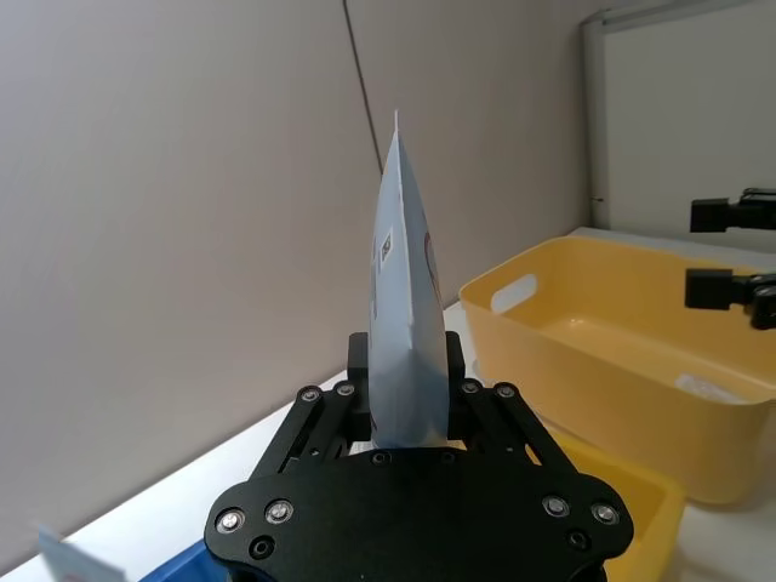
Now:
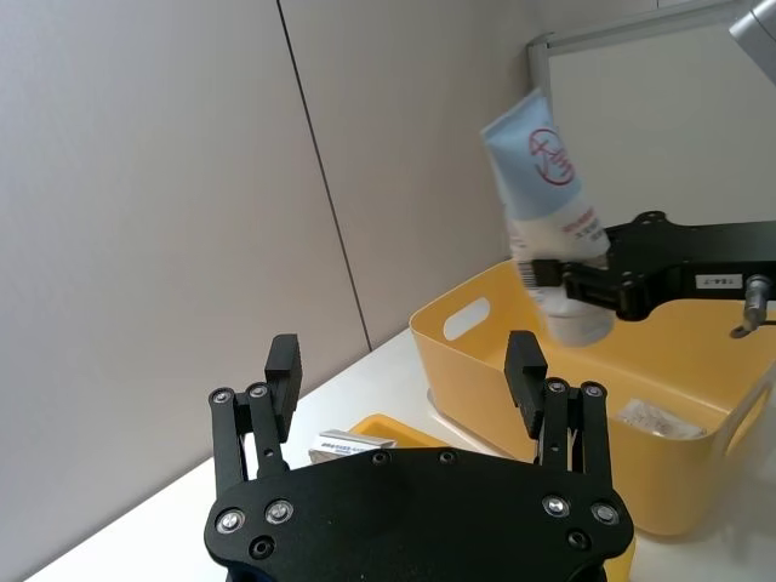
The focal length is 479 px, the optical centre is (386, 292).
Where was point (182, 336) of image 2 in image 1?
[246, 301]
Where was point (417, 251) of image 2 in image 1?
[465, 230]
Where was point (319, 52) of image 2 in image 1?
[378, 31]
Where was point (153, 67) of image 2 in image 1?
[227, 45]
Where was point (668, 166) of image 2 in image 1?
[727, 146]
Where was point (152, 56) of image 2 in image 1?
[226, 35]
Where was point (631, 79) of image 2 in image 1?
[691, 55]
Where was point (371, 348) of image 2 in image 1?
hidden
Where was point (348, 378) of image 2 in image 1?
hidden
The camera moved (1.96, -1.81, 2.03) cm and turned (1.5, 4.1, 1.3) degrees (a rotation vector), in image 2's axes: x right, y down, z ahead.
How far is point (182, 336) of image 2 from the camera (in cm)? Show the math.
Same point in image 1: (246, 301)
Lens distortion: small
Corrected for the turn = (246, 301) rotated by (-1.5, -4.1, -1.3) degrees = (208, 318)
Parallax in x = 208 - 182 = 26 px
Pixels from centre = 208 - 386 = -178 px
Depth = (focal length · move right - pixels from centre · move ahead) / parallax = (479 · 1.96 - (-178) · 2.03) / 26 = (938.84 - (-361.34)) / 26 = 1300.18 / 26 = 50.0 cm
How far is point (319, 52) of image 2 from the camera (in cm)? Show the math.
Same point in image 1: (378, 31)
Lens distortion: small
Corrected for the turn = (378, 31) rotated by (-1.5, -4.1, -1.3) degrees = (338, 47)
Parallax in x = 338 - 319 = 19 px
Pixels from centre = 338 - 386 = -48 px
Depth = (focal length · move right - pixels from centre · move ahead) / parallax = (479 · 1.96 - (-48) · 2.03) / 19 = (938.84 - (-97.44)) / 19 = 1036.28 / 19 = 54.5 cm
